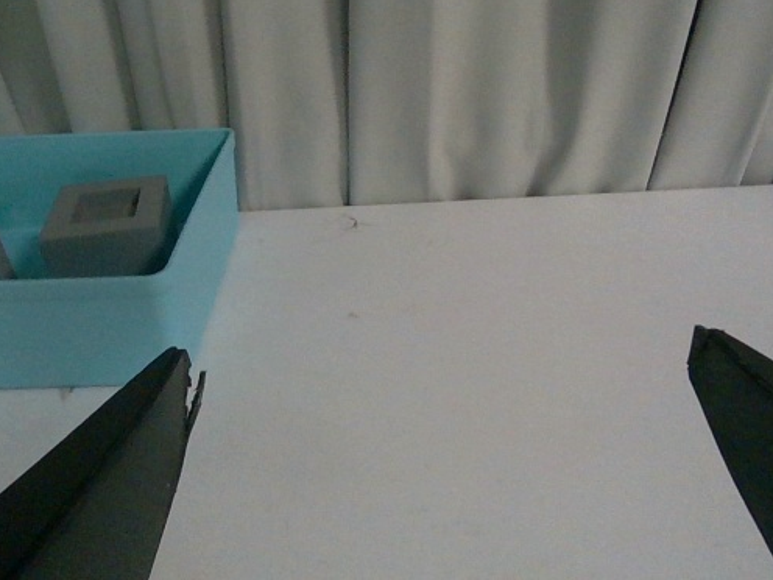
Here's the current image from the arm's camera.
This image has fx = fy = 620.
### Along the approach axis, how far is the square-recess cube @ (106, 228) ahead of the jaws, in cm?
33.4

### how far is the square-recess cube @ (106, 228) off the gripper centerline, left or right, in cm? Use signs: + is left.
21.0

